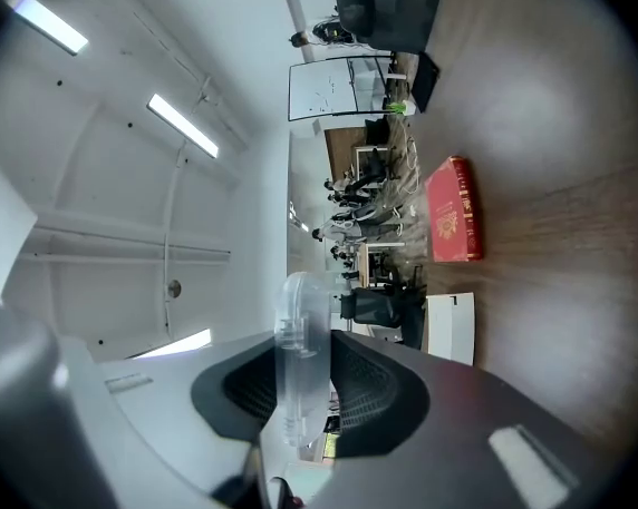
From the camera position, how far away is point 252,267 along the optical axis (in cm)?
307.8

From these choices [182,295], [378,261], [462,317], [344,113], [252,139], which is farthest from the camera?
[378,261]

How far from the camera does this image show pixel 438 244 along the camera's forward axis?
0.45m

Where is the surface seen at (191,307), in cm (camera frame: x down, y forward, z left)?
(90.3, 232.7, 212.5)

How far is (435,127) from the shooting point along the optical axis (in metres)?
0.42

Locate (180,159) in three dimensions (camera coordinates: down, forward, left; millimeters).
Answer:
(-1298, 1708, 1898)

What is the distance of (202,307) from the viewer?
2575 millimetres

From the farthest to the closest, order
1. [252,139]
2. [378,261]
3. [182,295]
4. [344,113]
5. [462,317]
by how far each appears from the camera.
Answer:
[378,261]
[252,139]
[182,295]
[344,113]
[462,317]

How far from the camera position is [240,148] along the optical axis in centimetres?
321.3

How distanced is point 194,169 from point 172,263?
5.130 ft

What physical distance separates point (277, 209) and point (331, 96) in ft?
6.80

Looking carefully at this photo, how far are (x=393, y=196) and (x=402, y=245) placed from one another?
3.831ft

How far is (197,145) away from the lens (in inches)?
64.33

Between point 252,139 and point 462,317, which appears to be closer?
point 462,317

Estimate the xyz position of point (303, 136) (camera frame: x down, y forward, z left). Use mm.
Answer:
(-2750, 3412, 340)

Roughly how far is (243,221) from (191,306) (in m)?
1.87

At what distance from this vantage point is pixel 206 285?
2.72 m

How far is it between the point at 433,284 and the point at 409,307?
3.554 feet

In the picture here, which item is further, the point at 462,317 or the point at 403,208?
the point at 403,208

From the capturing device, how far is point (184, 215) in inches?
84.53

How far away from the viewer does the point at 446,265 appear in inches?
18.87

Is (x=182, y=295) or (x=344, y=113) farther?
(x=182, y=295)

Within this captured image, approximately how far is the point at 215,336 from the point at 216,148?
3.37m
